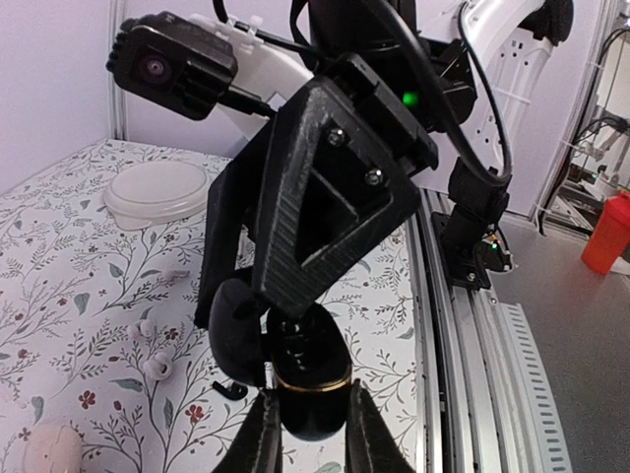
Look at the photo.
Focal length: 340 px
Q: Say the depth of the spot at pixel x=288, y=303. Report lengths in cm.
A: It's roughly 9.0 centimeters from the lens.
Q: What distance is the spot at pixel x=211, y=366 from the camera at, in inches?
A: The spot at pixel x=211, y=366 sits about 10.8 inches away.
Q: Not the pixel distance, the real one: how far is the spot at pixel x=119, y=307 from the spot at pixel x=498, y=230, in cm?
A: ~60.5 centimeters
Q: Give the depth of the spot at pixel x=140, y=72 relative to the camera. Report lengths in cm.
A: I'd estimate 11.9 centimeters.
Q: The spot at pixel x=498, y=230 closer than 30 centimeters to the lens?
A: no
